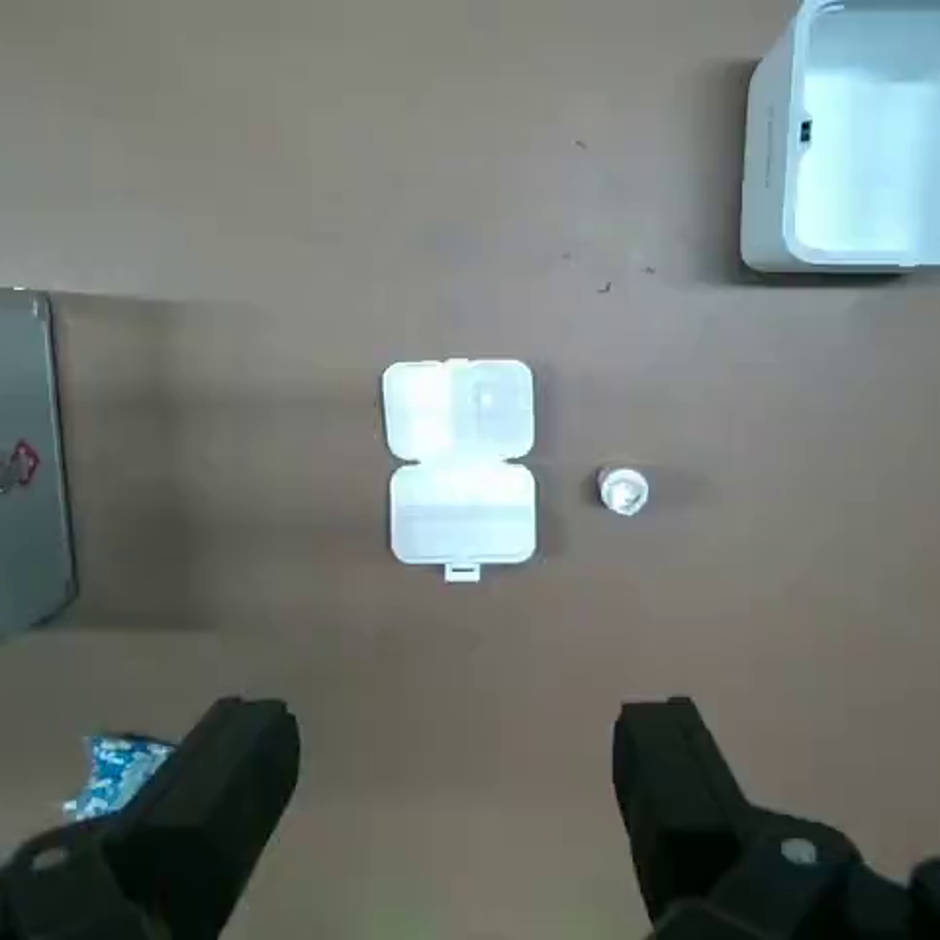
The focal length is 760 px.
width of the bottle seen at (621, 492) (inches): 1.5
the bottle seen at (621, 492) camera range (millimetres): 545
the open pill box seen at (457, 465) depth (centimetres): 57.7
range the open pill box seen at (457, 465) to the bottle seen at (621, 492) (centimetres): 12.6
